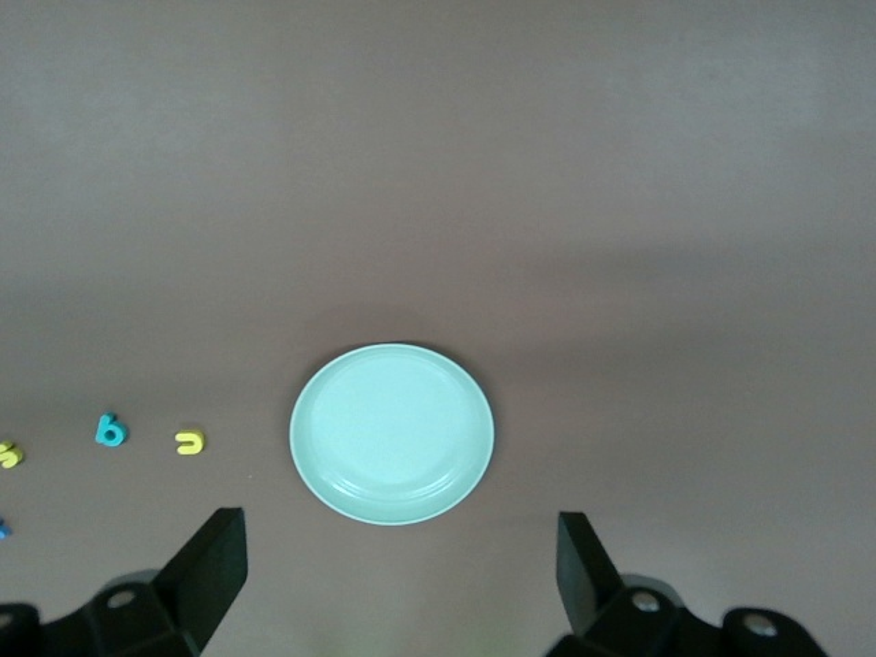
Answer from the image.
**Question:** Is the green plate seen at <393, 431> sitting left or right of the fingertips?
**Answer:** left

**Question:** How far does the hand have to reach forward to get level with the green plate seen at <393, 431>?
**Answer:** 36.6 cm

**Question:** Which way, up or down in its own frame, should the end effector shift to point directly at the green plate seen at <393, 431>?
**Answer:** down

